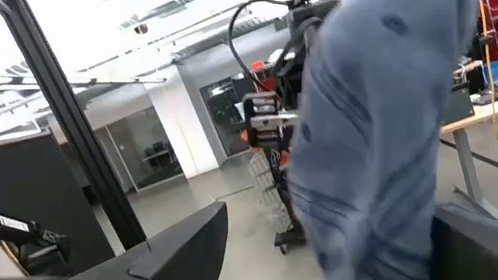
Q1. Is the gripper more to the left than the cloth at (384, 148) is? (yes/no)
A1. Yes.

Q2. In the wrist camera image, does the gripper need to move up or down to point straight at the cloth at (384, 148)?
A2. Up.

